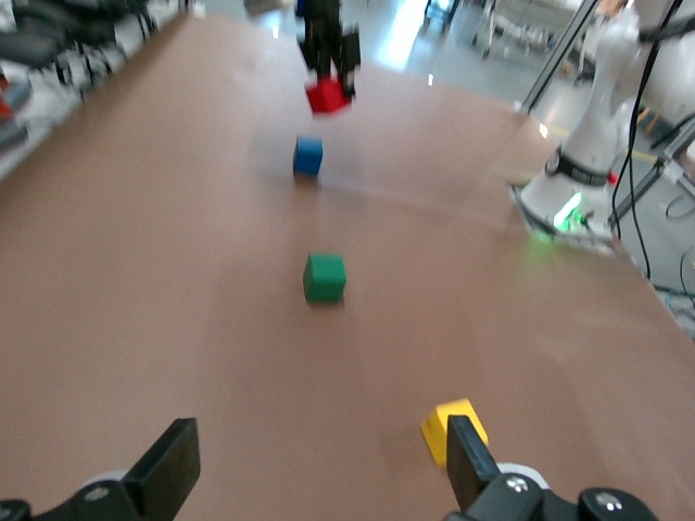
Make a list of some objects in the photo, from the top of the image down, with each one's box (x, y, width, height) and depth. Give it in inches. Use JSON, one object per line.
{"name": "blue cube", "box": [293, 137, 30, 40], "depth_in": 31.0}
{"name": "green cube", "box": [303, 253, 43, 50], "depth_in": 23.0}

